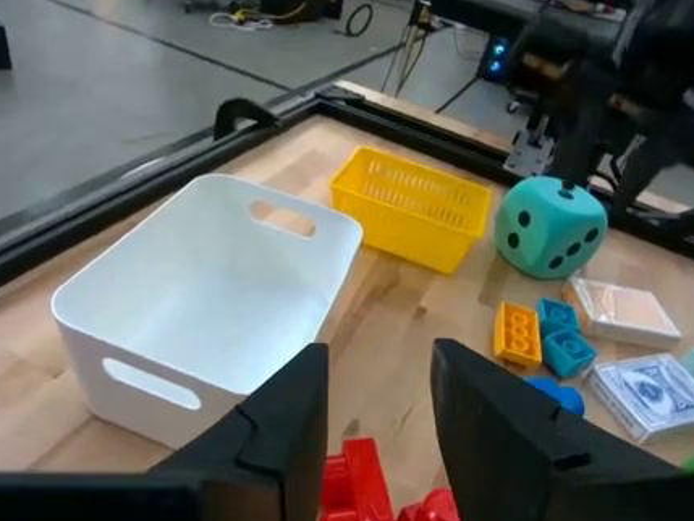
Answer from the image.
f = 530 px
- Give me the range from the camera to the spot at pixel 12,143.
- 2313 mm
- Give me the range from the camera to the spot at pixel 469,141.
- 779 mm
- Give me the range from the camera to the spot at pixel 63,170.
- 2227 mm
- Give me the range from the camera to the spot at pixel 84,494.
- 35 mm
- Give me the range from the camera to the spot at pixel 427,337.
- 441 mm
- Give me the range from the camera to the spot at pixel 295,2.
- 4832 mm
